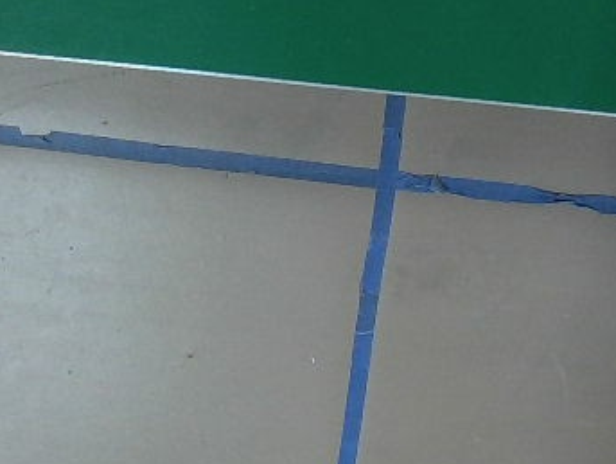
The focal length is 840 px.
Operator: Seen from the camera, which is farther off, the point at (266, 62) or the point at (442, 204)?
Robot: point at (442, 204)
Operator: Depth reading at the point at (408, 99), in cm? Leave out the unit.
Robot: 42.3
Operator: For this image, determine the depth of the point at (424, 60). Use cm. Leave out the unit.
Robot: 34.5
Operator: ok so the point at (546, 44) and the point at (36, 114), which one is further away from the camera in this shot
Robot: point at (36, 114)
